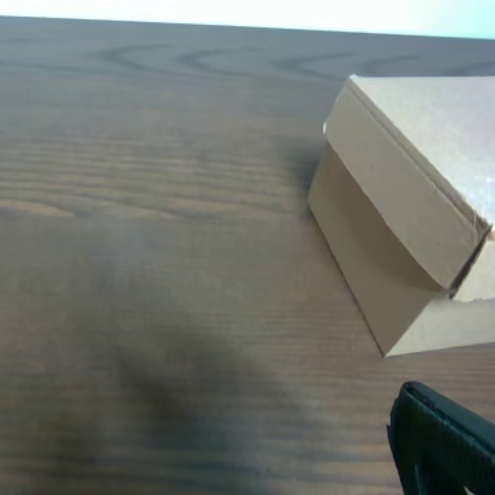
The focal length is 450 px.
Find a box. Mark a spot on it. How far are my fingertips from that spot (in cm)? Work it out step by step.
Where the fingertips would meet: at (176, 406), depth ≈ 9.5 cm
Box: at (464, 190), depth ≈ 19.2 cm
Forward = object depth − fingertip depth = 19.2 − 9.5 = 9.7 cm
Right of the fingertips ≈ 12.3 cm
Down from the fingertips ≈ -5.9 cm
Straight-line distance = √(forward² + right² + down²) = √(9.7² + 12.3² + (-5.9)²) = 16.7 cm
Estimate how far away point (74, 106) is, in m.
0.411
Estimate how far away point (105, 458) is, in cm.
21.0
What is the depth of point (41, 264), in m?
0.284
